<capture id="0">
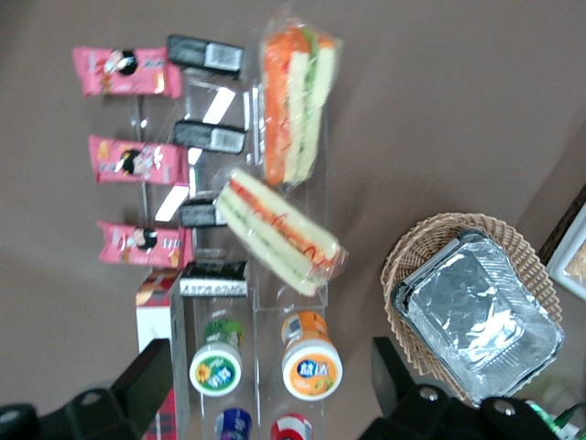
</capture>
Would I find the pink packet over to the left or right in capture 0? left
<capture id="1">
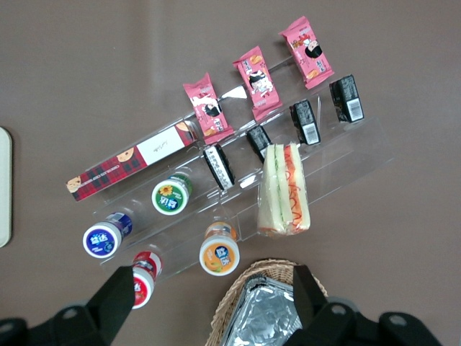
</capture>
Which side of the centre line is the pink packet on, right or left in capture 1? right
